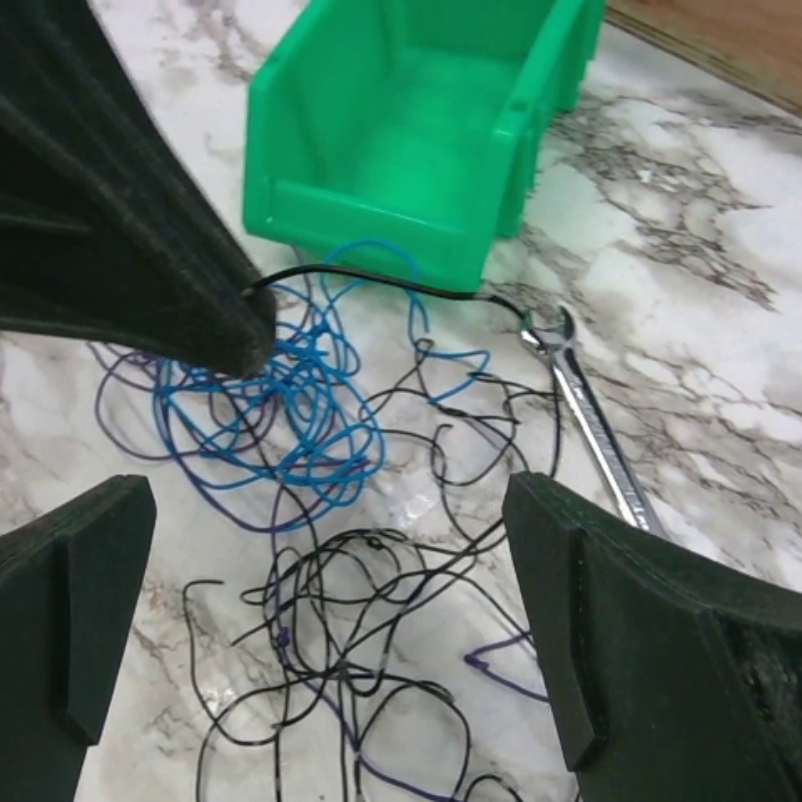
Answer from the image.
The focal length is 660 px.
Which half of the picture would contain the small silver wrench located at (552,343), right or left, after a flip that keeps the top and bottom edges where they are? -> left
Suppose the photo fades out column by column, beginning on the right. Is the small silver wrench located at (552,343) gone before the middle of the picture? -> yes
